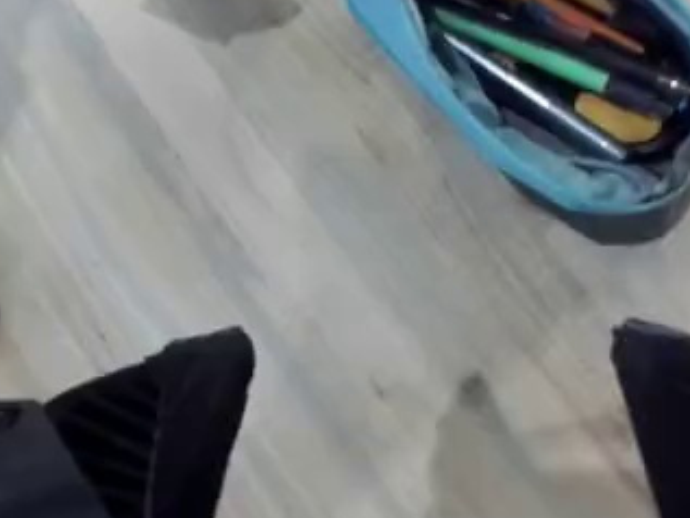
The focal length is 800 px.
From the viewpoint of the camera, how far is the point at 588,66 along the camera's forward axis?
1.211ft

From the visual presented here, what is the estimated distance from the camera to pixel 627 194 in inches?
13.12

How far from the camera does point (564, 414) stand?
1.289 ft

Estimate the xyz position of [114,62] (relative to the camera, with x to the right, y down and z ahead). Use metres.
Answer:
(-0.139, -0.119, 0.506)

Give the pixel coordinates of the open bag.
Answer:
(560,149)

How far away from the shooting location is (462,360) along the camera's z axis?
41.4 cm

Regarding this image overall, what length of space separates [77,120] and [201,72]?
0.283ft

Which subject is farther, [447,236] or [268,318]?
[268,318]

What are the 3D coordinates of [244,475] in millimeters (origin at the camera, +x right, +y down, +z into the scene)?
(-55, 121, 448)

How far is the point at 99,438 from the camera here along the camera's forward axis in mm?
146

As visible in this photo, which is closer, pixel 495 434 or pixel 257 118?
pixel 495 434

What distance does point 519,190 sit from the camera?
414 mm

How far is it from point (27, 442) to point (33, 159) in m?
0.41

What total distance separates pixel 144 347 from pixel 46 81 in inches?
7.10

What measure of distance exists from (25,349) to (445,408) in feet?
0.86

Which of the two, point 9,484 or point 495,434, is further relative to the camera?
point 495,434

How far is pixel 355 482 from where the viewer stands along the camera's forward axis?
0.43 m

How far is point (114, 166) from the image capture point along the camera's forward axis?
1.633ft
